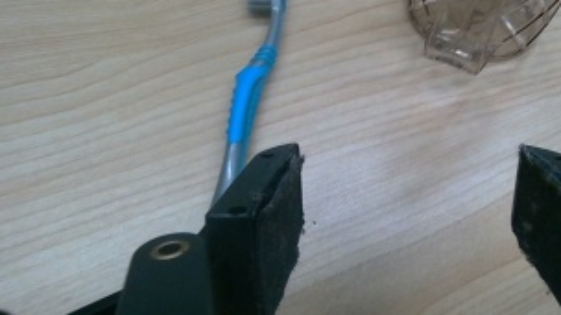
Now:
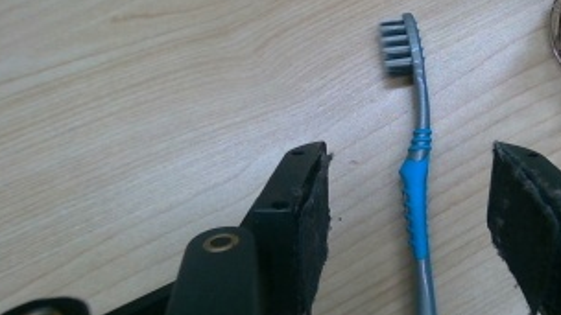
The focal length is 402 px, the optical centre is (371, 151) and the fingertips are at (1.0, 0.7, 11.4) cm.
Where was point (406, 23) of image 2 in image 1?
out of view
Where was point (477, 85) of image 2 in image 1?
[333, 32]
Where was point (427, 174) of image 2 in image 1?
[261, 79]
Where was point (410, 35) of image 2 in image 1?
out of view
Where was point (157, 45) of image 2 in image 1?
out of view
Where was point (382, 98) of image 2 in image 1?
[241, 31]
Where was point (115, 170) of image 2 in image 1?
out of view
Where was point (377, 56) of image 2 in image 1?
[245, 2]
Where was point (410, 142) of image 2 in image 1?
[253, 55]
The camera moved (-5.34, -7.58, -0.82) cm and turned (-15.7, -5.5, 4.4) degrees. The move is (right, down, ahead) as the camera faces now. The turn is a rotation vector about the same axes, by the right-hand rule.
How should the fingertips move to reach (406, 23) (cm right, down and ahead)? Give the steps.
Match in image 1: out of view, so can't triangulate
Depth ≈ 17.3 cm
Right of the camera = (x - centre x) × depth / focal length = (406 - 371) × 17.3 / 402 = 1.5 cm
Down from the camera = (y - centre y) × depth / focal length = (23 - 151) × 17.3 / 402 = -5.5 cm
From the fingertips = (right, down, depth) - fingertips = (1.5, -5.5, 17.3) - (1.0, 0.7, 11.4) = (0.5, -6.2, 5.9) cm
Would the fingertips close on that exact spot? no
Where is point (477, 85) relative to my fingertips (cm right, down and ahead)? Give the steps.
Match in image 1: (333, 32)
Lens distortion: small
With the camera's turn undone = (333, 32) rotated by (15.7, 5.5, -4.4) degrees = (355, -98)
Parallax in y = -98 - 85 = -183 px
Pixels from centre = -98 - 151 = -249 px
Depth = (focal length × move down - pixels from centre × move ahead) / parallax = (402 × (-7.58) - (-249) × (-0.82)) / (-183) = (-3047.16 - 204.18) / (-183) = -3251.34 / (-183) = 17.8 cm
Right of the camera = (x - centre x) × depth / focal length = (477 - 371) × 17.8 / 402 = 4.7 cm
Down from the camera = (y - centre y) × depth / focal length = (85 - 151) × 17.8 / 402 = -2.9 cm
From the fingertips = (right, down, depth) - fingertips = (4.7, -2.9, 17.8) - (1.0, 0.7, 11.4) = (3.7, -3.6, 6.4) cm
Would the fingertips close on that exact spot? no
